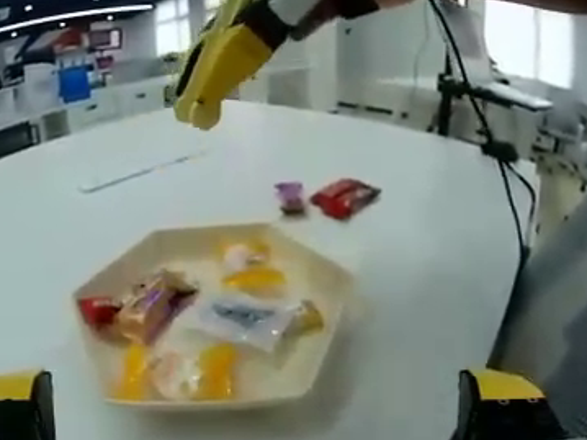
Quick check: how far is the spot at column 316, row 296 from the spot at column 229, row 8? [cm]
Best guess: 22.9 centimetres.
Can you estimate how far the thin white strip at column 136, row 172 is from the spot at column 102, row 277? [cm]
roughly 36.3 centimetres
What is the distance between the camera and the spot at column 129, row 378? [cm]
18.2 centimetres or so.
